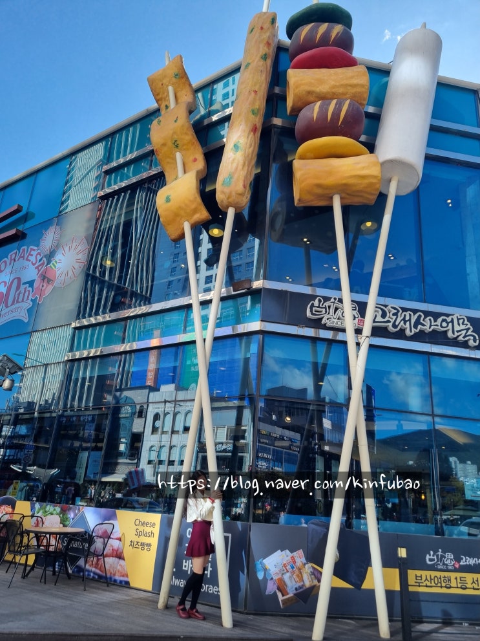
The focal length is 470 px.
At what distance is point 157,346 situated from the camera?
32.7ft

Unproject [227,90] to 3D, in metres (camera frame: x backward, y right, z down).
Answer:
(-11.00, -0.29, -5.33)

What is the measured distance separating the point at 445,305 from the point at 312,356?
9.73 ft

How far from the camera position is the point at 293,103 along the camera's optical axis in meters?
8.72

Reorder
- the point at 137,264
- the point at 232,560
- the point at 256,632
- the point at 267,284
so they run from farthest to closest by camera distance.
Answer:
1. the point at 137,264
2. the point at 267,284
3. the point at 232,560
4. the point at 256,632

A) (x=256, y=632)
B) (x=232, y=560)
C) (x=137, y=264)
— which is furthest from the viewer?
(x=137, y=264)

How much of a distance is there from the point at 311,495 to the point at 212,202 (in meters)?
6.34

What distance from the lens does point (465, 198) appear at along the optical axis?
10.3m

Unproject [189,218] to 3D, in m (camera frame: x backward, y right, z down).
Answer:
(-8.68, -0.92, -1.86)

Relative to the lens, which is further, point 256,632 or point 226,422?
point 226,422

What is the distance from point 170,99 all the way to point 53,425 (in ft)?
25.4

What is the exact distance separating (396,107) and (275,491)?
6844mm

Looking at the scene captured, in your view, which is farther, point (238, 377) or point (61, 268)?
point (61, 268)

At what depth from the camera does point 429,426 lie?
8.50m

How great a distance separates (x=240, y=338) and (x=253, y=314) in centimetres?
52

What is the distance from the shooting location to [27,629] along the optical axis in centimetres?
503

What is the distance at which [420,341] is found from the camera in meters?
8.89

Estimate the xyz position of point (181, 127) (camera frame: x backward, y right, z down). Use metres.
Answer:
(-9.35, -1.15, -3.82)

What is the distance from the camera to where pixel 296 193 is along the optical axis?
322 inches

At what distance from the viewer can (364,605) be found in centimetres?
713

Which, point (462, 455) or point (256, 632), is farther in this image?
point (462, 455)

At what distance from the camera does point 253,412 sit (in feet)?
26.2

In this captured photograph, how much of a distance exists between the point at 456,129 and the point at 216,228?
5830 millimetres
